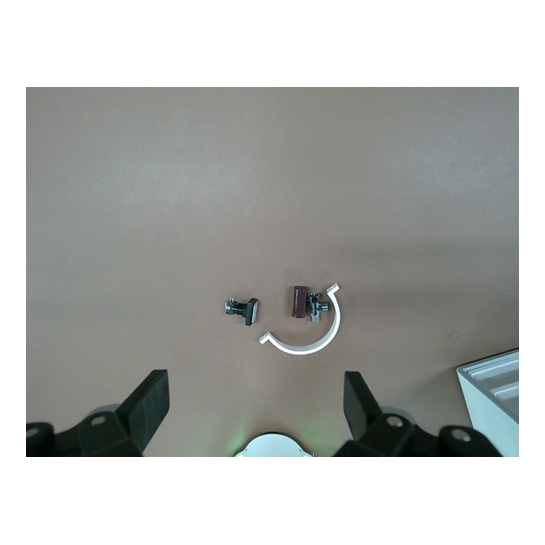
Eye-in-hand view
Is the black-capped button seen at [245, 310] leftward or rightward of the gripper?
Left.

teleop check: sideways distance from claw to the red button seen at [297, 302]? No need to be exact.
Right 5 cm.

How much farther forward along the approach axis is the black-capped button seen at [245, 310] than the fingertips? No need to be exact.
43 cm.

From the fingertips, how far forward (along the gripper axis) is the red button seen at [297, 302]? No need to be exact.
43 cm.

